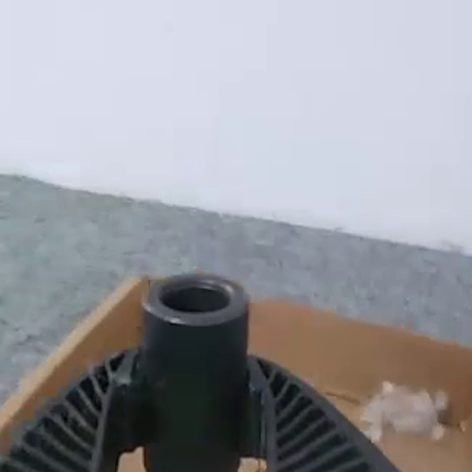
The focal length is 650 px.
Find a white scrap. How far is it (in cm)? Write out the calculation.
Location: (404, 405)
Edges: (358, 412), (447, 408)
Apparent span = √((447 − 358)² + (412 − 408)²) = 89 px
Actual span ≈ 3.4 cm
Depth = focal length × actual span / apparent span = 650 × 3.4 / 89 = 24.8 cm
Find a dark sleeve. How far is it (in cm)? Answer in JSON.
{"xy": [194, 322], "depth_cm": 10.5}
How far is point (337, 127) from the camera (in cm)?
39.9
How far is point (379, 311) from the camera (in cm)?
34.2
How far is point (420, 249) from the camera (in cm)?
40.1
